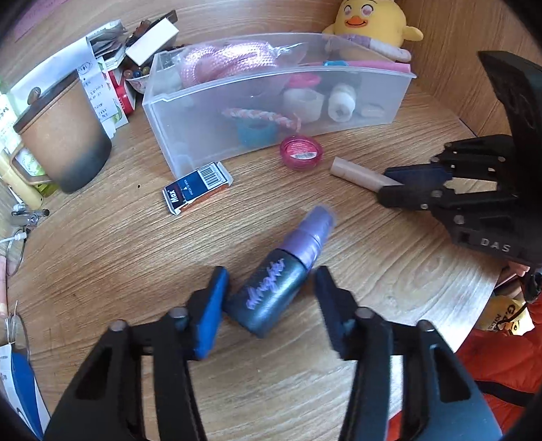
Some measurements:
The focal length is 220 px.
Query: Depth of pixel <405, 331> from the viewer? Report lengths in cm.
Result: Its depth is about 6.6 centimetres.
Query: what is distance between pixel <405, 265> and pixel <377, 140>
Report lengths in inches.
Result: approx 5.4 inches
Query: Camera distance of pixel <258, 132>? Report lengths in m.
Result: 0.164 metres or so.
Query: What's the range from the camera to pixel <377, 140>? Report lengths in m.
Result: Estimated at 0.197 metres.
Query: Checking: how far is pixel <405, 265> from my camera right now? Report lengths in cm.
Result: Roughly 12.9 centimetres.
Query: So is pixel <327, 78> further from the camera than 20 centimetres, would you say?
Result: Nope.
